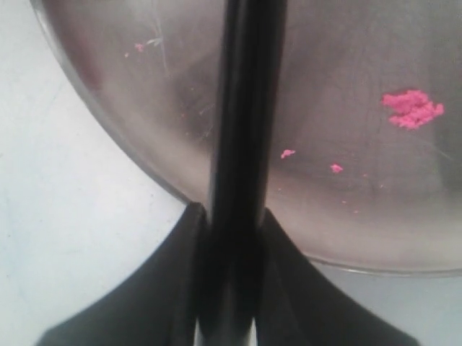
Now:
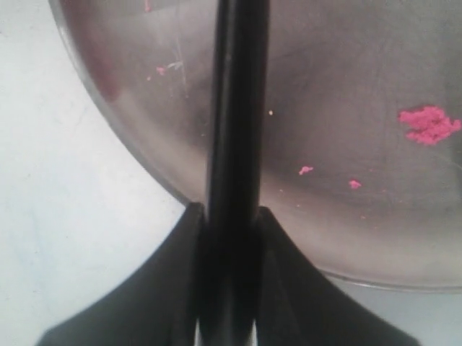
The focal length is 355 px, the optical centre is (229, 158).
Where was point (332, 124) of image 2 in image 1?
[315, 107]
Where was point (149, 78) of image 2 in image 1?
[126, 55]
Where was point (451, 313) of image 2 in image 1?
[429, 298]
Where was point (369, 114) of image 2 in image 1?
[353, 98]
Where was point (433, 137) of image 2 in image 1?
[415, 121]
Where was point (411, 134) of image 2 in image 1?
[394, 118]
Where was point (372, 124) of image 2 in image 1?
[355, 107]
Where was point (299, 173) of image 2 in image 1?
[281, 156]
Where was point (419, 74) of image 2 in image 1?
[403, 57]
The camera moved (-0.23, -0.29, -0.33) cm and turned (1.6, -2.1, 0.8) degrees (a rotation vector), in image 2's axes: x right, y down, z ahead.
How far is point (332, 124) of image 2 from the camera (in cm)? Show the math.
Same point in image 1: (315, 107)
Lens distortion: small
Corrected for the turn = (315, 107) rotated by (-1.6, 2.1, -0.8) degrees = (328, 115)
Shift in y = 115 - 124 = -9 px, too small to triangulate
Depth: about 13.1 cm
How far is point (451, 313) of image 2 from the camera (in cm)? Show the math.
Same point in image 1: (429, 298)
Lens distortion: small
Corrected for the turn = (429, 298) rotated by (-1.6, 2.1, -0.8) degrees = (451, 310)
Shift in y = 310 - 313 = -3 px, too small to triangulate
Depth: about 14.2 cm
